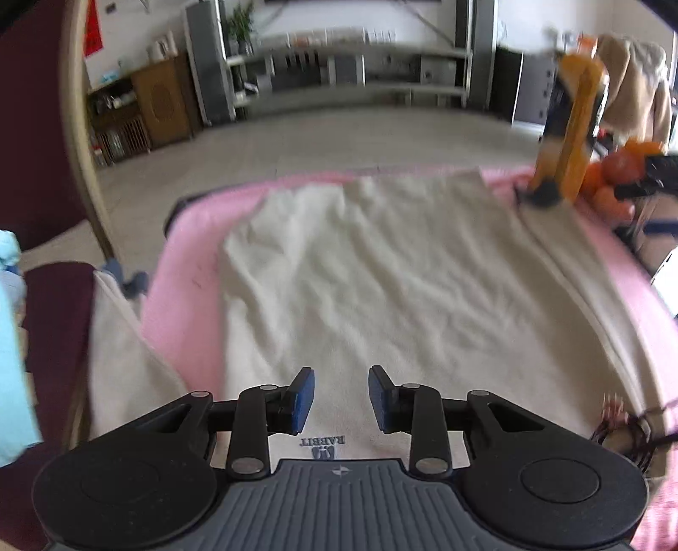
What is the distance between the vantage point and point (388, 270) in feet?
1.11

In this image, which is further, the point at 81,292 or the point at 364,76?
the point at 364,76

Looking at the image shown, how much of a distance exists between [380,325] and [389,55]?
224.9cm

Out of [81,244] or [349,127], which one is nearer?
[81,244]

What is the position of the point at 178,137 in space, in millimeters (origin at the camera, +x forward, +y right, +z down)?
(1698, -1088, -1073)

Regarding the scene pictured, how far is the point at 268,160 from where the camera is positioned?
1.38 m

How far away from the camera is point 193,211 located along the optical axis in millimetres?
435

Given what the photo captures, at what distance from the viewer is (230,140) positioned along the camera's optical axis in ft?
5.35

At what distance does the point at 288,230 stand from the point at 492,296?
24.9cm

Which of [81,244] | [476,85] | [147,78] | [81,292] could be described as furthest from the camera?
[476,85]

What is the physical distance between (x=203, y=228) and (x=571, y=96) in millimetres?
550

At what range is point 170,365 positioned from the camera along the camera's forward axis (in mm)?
270

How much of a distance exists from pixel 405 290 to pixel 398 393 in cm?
22.2

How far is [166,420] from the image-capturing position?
77 millimetres

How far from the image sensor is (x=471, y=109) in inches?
74.38

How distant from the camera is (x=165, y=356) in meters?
0.28

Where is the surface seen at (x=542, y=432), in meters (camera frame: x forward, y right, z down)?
(0.064, 0.051, 0.034)
